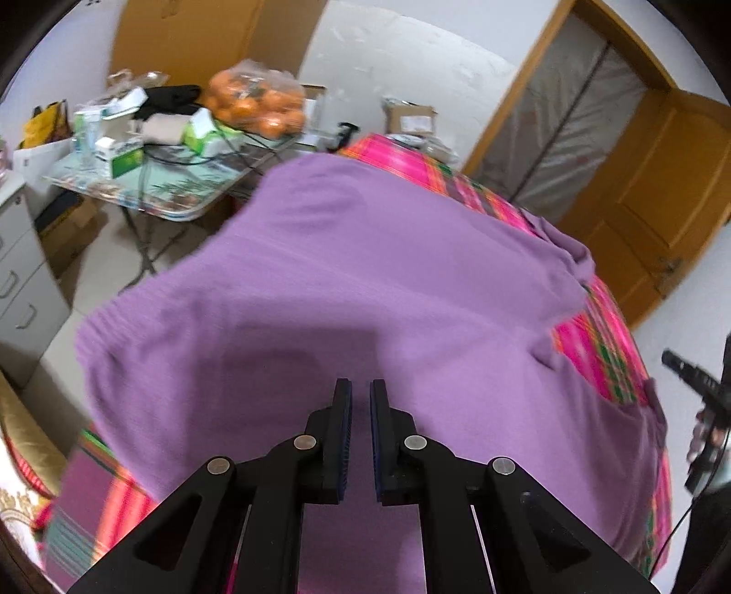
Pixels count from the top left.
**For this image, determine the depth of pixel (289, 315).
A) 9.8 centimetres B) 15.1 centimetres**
B)

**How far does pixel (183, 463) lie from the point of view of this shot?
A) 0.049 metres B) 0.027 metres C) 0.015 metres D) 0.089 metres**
D)

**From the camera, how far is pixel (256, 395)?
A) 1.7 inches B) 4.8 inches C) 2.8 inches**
B)

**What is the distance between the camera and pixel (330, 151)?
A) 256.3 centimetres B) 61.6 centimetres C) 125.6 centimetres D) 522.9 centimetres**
C)

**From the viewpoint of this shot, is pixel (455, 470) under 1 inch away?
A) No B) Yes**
A)

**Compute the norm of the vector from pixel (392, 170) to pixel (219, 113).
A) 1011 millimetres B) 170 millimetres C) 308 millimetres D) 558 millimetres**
D)

